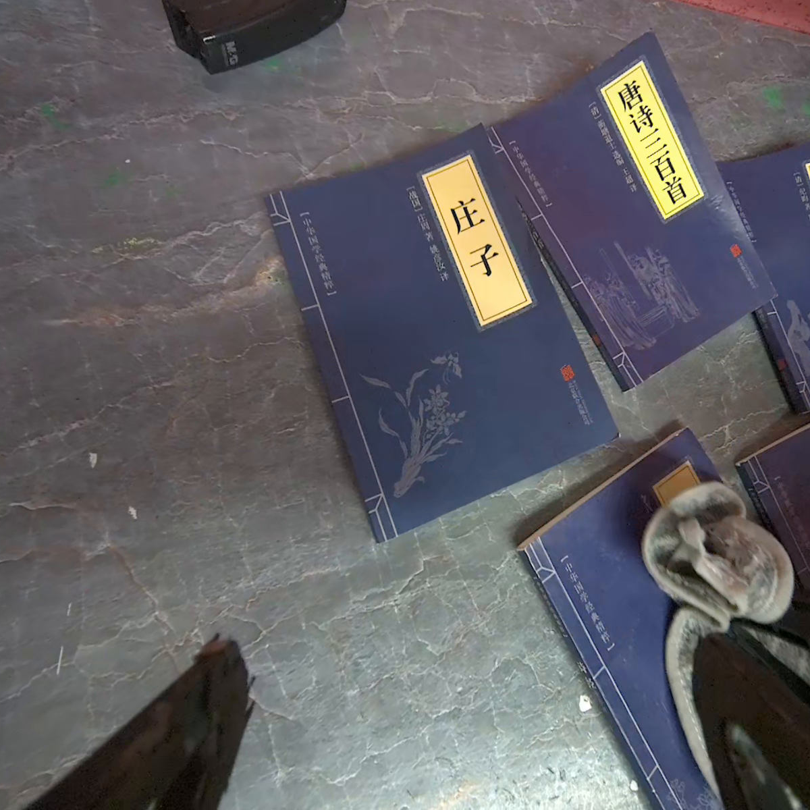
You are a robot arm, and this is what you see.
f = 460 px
how far ahead of the gripper tips is the cloth near column 716, row 554 along its axis -> The cloth near column 716, row 554 is 10.9cm ahead.
Quick one: lateral offset from the jaws to the cloth near column 716, row 554? -> Something like 12.3cm right.
